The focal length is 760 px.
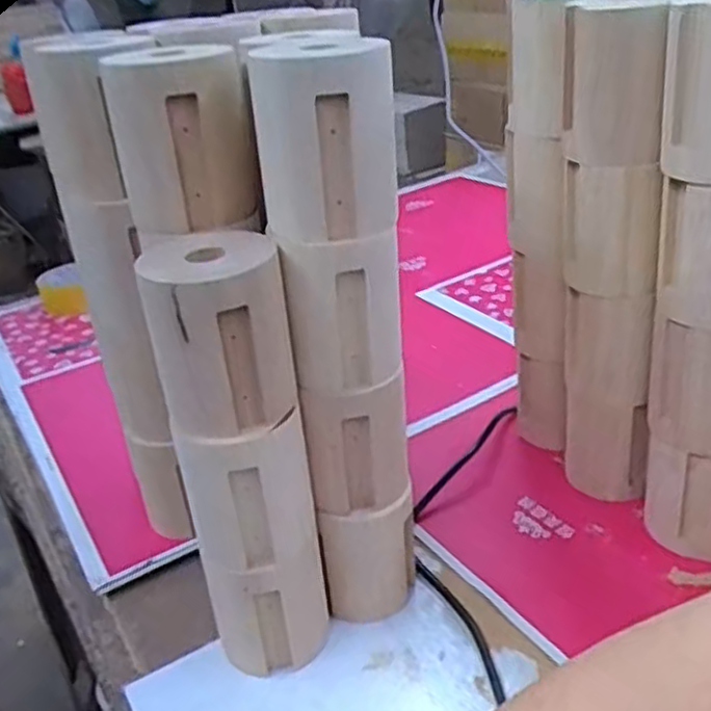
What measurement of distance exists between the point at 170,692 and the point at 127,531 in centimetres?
20.6

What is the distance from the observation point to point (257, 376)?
17.24 inches

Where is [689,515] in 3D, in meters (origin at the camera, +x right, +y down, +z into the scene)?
(0.251, 0.120, 0.569)

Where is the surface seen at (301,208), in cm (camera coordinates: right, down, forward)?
(-3.1, -8.5, 43.8)

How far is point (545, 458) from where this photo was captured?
2.351 feet

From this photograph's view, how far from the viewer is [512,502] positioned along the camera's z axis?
66.4cm

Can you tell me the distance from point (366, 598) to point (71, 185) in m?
0.411

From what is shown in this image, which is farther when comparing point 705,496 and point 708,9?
point 705,496

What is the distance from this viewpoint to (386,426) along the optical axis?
1.653 ft

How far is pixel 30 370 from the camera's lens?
0.989 m

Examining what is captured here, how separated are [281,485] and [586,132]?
316 mm

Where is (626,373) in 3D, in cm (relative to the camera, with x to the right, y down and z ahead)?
(21.2, 1.4, 59.2)

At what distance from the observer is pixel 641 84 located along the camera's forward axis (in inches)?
19.03

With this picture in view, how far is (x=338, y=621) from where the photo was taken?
56.0 centimetres

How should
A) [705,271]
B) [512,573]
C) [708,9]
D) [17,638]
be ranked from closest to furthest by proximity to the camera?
[708,9], [705,271], [512,573], [17,638]

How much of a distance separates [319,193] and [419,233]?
875 millimetres

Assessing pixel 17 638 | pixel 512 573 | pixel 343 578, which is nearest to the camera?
pixel 343 578

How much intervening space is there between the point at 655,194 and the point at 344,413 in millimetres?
258

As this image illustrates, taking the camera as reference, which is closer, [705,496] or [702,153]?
[702,153]

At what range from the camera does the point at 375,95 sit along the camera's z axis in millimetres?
423

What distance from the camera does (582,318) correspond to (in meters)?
0.597

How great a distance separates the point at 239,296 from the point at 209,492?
0.137 m

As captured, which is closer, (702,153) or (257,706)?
(702,153)
